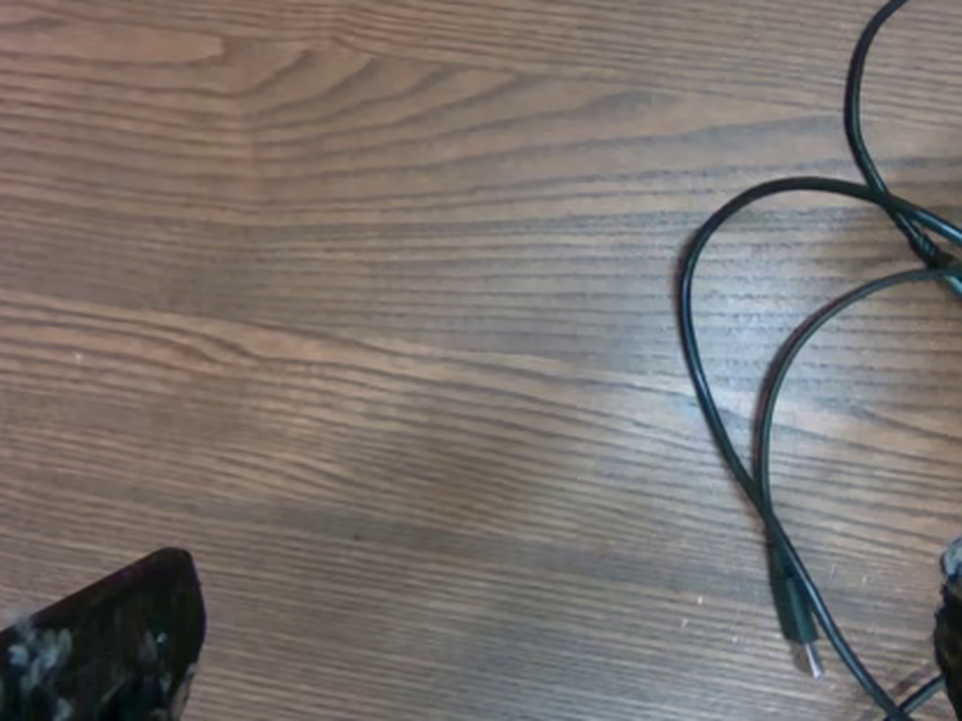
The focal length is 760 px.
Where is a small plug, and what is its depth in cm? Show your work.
Pixel: (796, 617)
Edges: (769, 548), (816, 677)
Span in pixels = √((816 − 769)² + (677 − 548)²) = 137 px
Real span ≈ 5.2 cm
Depth = focal length × real span / span in pixels = 760 × 5.2 / 137 = 28.8 cm
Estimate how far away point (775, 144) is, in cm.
31.7
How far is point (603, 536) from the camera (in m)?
0.299
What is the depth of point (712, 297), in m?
0.310
